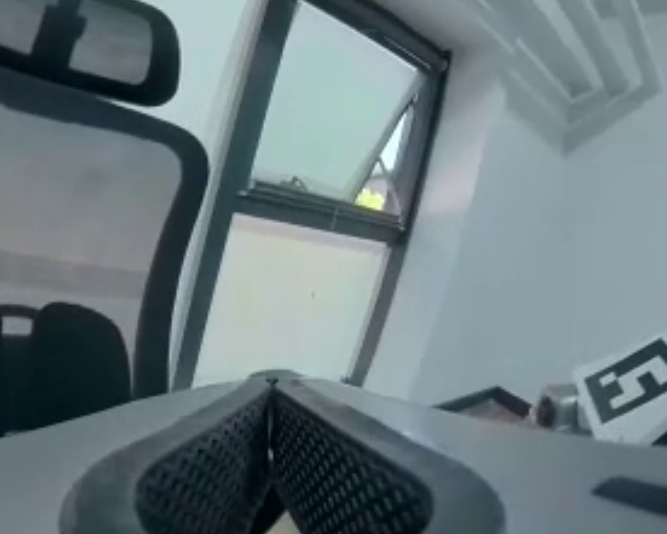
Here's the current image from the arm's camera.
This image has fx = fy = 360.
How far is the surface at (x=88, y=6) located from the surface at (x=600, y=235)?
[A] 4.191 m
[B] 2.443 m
B
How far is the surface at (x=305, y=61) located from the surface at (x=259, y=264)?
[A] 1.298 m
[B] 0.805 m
B
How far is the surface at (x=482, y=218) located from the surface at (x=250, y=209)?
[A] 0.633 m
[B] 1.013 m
B
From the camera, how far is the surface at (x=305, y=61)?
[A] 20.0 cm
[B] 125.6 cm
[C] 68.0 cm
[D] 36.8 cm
B
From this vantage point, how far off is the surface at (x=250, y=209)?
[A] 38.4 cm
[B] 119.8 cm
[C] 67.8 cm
B
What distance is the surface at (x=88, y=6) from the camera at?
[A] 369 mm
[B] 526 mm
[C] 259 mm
A
